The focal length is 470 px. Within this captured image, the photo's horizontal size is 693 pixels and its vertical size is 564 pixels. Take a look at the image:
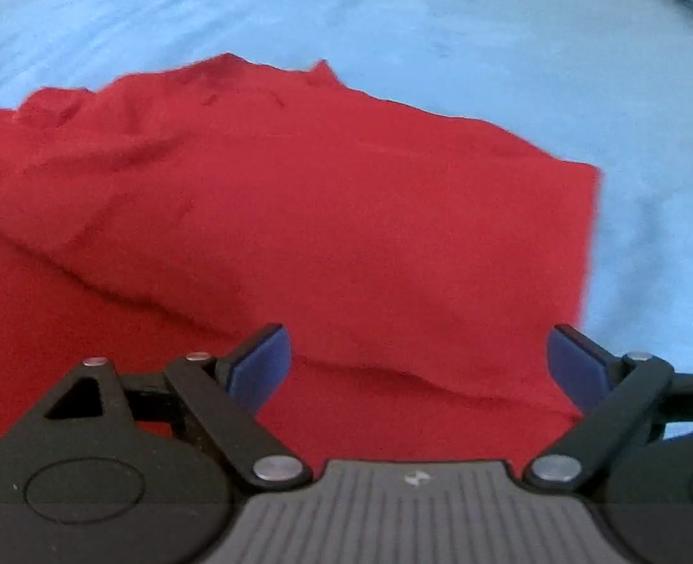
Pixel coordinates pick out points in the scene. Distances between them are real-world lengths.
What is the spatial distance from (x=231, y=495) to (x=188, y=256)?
18.8 cm

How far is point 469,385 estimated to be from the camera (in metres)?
0.188

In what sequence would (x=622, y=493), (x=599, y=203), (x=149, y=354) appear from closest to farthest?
(x=622, y=493), (x=149, y=354), (x=599, y=203)

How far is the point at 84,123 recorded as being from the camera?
12.53 inches

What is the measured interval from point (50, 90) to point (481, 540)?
47.7 cm

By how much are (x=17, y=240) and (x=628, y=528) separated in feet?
1.024

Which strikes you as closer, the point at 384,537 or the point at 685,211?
the point at 384,537

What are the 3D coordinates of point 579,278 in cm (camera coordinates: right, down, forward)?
(11.7, 0.0, 21.7)

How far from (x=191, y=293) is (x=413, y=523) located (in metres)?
0.185

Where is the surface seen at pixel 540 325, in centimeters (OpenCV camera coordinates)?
(8.9, 2.1, 20.4)

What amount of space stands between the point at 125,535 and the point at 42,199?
0.292 metres

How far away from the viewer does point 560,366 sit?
0.116 meters

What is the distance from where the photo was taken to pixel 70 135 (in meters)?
0.310

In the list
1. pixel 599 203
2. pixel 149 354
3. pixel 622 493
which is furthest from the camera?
pixel 599 203

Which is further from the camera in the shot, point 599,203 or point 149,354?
point 599,203

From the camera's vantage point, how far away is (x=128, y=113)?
32.1cm

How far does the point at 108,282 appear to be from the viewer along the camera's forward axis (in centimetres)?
21.9

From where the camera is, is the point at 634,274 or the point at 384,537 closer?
the point at 384,537

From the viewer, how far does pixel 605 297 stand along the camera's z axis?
0.215m

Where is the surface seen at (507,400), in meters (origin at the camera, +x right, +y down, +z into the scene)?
(0.065, 0.050, 0.183)

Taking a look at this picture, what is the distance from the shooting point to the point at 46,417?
0.239 feet

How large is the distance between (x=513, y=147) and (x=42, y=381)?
299 mm

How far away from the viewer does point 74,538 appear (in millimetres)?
46
